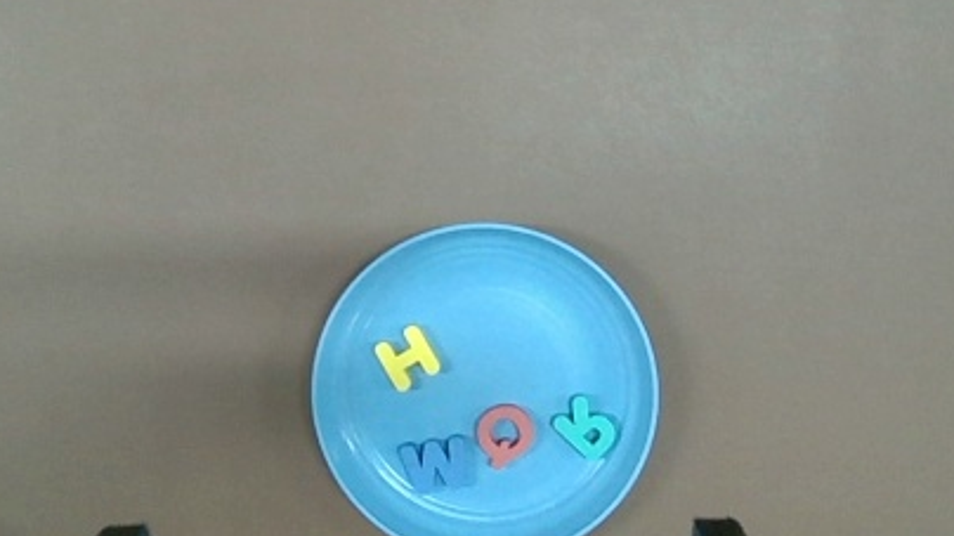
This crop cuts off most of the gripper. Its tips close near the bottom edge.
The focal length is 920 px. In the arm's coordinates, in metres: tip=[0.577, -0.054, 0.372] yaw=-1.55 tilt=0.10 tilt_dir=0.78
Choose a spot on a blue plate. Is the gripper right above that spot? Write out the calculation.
Blue plate: pixel (487, 371)
Where the gripper would land: (503, 273)
Offset right in the picture ≈ -0.010 m
Offset up in the picture ≈ -0.059 m
Picture right, in the arm's axes = (cos(yaw), sin(yaw)) = (cos(-1.55), sin(-1.55)) = (0.021, -1.000)
Picture up, in the arm's axes = (-sin(yaw), cos(yaw)) = (1.000, 0.021)
Move = offset right * picture right + offset up * picture up = -0.010 * (0.021, -1.000) + (-0.059) * (1.000, 0.021) = (-0.059, 0.009) m
Target = tip + move = (0.577, -0.054) + (-0.059, 0.009) = (0.518, -0.045) m
Distance to move = sqrt((-0.059)^2 + 0.009^2) = 0.060 m
Lined up (within 0.02 m)? 0.060 >= 0.02, so no
